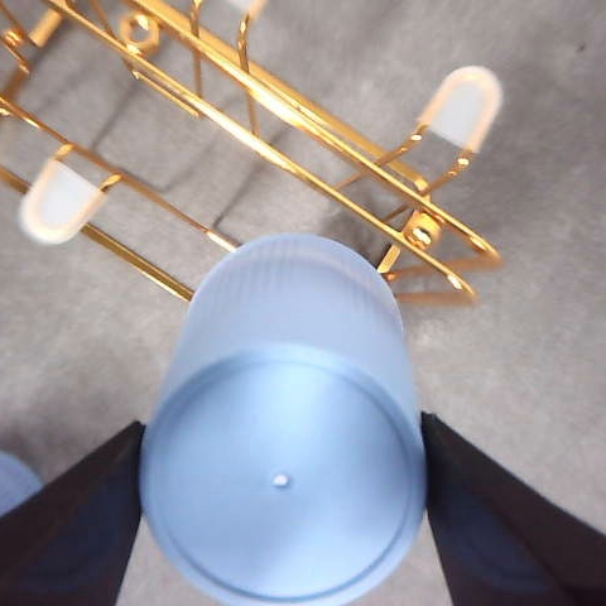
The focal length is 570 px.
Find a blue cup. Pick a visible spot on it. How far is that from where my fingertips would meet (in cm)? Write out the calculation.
Where the fingertips would meet: pixel (284, 437), depth ~ 12.3 cm
Blue cup: pixel (283, 455), depth ~ 10.8 cm
Forward = object depth - fingertip depth = 10.8 - 12.3 = -1.5 cm
Right of the fingertips ~ 0.0 cm
Down from the fingertips ~ 0.0 cm
Straight-line distance = sqrt(forward**2 + right**2 + down**2) = sqrt((-1.5)**2 + 0.0**2 + 0.0**2) = 1.5 cm
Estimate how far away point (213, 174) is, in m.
0.318
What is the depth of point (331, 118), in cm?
31.7
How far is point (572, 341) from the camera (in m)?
0.322
